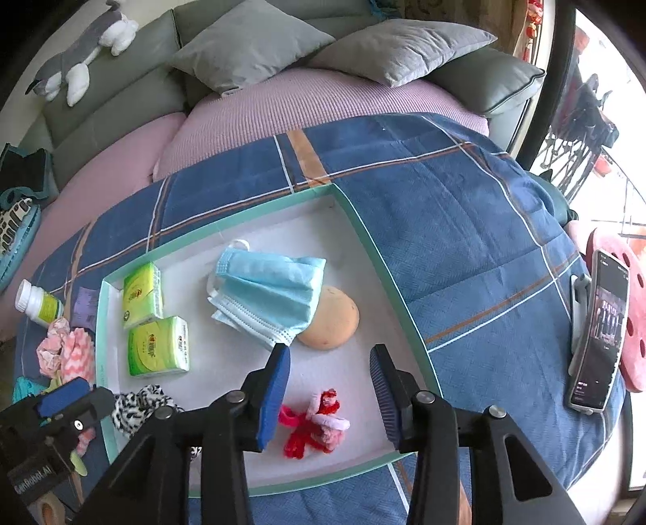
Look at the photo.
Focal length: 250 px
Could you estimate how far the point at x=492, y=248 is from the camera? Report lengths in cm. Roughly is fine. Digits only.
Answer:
20
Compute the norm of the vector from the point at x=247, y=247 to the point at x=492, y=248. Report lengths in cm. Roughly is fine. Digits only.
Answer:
24
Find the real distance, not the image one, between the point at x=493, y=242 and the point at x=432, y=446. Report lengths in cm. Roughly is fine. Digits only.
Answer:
22
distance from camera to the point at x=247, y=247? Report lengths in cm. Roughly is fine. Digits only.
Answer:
23
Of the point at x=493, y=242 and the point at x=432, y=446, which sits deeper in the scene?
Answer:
point at x=493, y=242
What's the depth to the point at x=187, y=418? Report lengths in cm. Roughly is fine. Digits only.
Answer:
7
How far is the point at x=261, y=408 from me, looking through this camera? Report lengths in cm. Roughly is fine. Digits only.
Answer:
7
